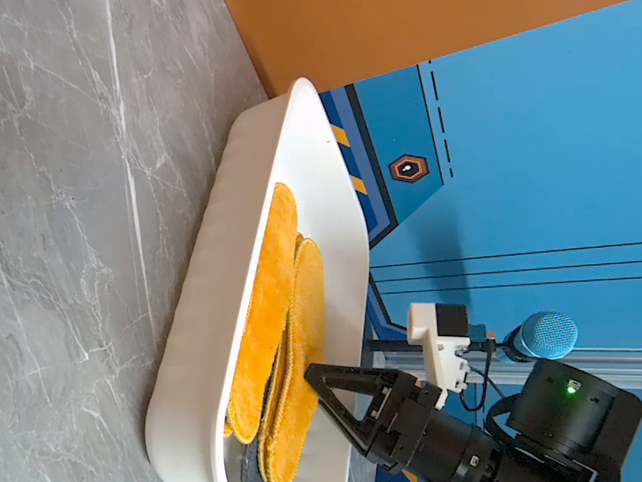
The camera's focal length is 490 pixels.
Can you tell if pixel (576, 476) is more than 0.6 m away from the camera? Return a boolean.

false

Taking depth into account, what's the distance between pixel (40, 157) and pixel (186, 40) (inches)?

7.9 in

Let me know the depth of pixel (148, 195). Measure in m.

0.341 m

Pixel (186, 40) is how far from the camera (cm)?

41.4 cm

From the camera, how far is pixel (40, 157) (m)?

0.251 m

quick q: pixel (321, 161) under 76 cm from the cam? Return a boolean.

true

